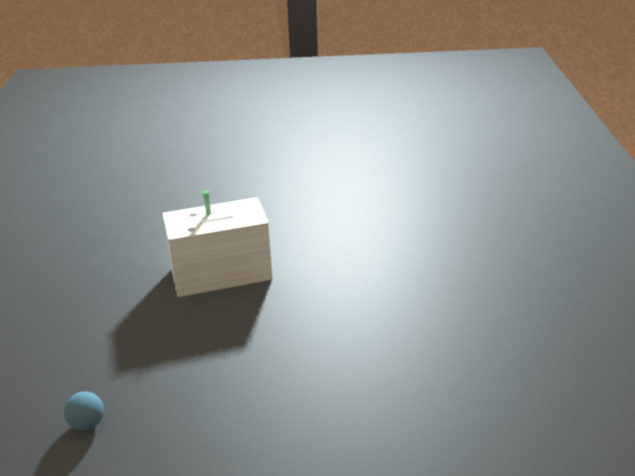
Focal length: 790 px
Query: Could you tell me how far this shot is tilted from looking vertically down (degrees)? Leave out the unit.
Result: 57
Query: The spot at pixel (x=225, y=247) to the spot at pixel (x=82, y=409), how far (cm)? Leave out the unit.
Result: 24.5
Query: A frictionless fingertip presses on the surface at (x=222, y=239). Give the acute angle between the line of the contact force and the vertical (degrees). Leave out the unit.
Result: 90
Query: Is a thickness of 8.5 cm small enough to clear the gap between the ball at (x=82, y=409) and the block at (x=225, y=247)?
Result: Yes.
